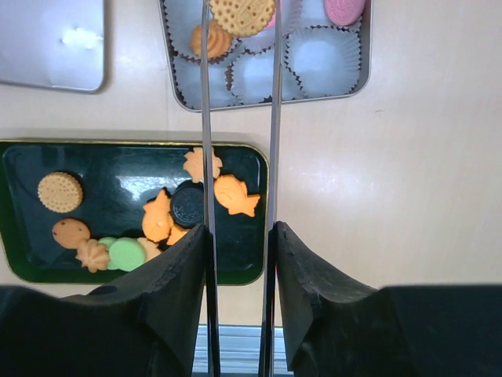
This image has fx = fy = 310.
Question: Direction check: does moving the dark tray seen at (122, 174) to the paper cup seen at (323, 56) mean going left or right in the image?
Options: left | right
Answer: right

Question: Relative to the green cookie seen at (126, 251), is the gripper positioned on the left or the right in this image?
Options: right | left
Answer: right

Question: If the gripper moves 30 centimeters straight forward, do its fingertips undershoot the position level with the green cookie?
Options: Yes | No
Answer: No

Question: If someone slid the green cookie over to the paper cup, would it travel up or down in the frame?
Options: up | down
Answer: up

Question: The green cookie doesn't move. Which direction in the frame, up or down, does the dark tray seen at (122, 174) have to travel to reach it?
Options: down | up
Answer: down

